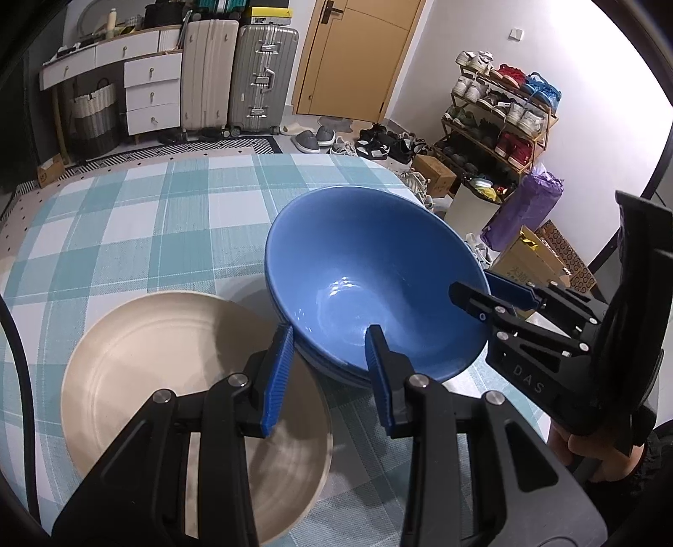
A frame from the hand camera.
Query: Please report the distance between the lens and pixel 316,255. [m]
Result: approximately 0.240 m
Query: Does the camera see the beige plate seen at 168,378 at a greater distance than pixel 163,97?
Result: no
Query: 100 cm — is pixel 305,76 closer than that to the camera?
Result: no
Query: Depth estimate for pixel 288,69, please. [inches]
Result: approximately 57.5 in
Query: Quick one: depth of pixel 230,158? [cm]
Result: approximately 48.1 cm
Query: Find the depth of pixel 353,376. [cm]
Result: approximately 13.9 cm
